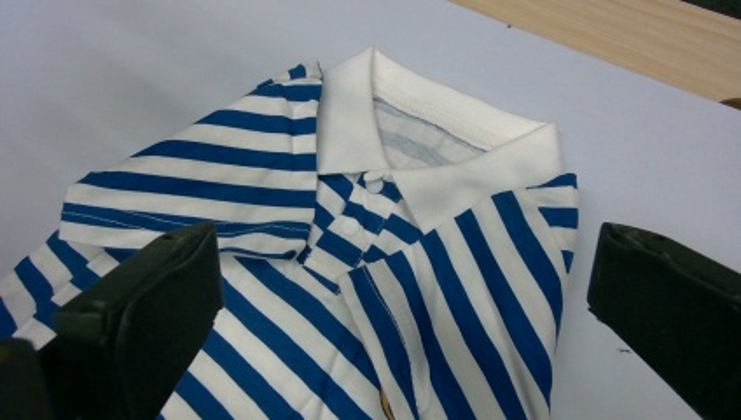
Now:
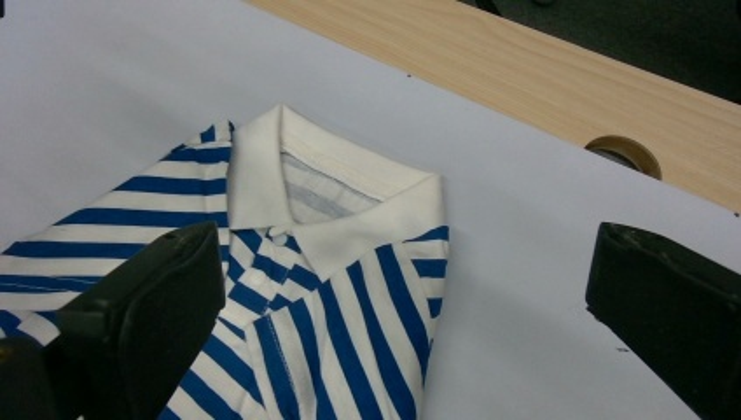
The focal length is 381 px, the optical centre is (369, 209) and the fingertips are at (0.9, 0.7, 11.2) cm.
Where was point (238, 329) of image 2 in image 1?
[329, 282]
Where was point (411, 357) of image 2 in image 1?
[547, 315]
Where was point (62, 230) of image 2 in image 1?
[140, 161]
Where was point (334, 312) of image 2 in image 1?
[444, 265]
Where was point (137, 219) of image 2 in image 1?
[218, 156]
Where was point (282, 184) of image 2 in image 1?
[375, 130]
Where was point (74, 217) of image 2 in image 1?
[154, 149]
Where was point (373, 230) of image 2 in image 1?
[482, 179]
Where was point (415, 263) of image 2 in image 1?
[542, 211]
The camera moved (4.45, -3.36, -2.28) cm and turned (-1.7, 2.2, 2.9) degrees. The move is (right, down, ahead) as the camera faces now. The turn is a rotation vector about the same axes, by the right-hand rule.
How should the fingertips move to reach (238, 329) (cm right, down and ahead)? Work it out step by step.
Same point in image 1: (329, 282)
Lens distortion: small
Corrected for the turn = (329, 282) rotated by (1.7, -2.2, -2.9) degrees = (318, 273)
Disparity in x = 318 - 238 = 80 px
Pixels from centre = 318 - 369 = -51 px
Depth = (focal length * move right - pixels from centre * move ahead) / disparity = (381 * 4.45 - (-51) * (-2.28)) / 80 = (1695.45 - 116.28) / 80 = 1579.17 / 80 = 19.7 cm
Right of the camera = (x - centre x) * depth / focal length = (238 - 369) * 19.7 / 381 = -6.8 cm
Down from the camera = (y - centre y) * depth / focal length = (329 - 209) * 19.7 / 381 = 6.2 cm
From the fingertips = (right, down, depth) - fingertips = (-6.8, 6.2, 19.7) - (0.9, 0.7, 11.2) = (-7.7, 5.5, 8.5) cm
If I closed now, would that point be between the fingertips? no
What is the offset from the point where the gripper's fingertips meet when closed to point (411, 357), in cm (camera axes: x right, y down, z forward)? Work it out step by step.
Same point in image 1: (547, 315)
Lens distortion: small
Corrected for the turn = (547, 315) rotated by (1.7, -2.2, -2.9) degrees = (533, 293)
Disparity in x = 533 - 411 = 122 px
Pixels from centre = 533 - 369 = 164 px
Depth = (focal length * move right - pixels from centre * move ahead) / disparity = (381 * 4.45 - 164 * (-2.28)) / 122 = (1695.45 - (-373.92)) / 122 = 2069.37 / 122 = 17.0 cm
Right of the camera = (x - centre x) * depth / focal length = (411 - 369) * 17.0 / 381 = 1.9 cm
Down from the camera = (y - centre y) * depth / focal length = (357 - 209) * 17.0 / 381 = 6.6 cm
From the fingertips = (right, down, depth) - fingertips = (1.9, 6.6, 17.0) - (0.9, 0.7, 11.2) = (1.0, 5.9, 5.8) cm
If I closed now, would that point be between the fingertips? no
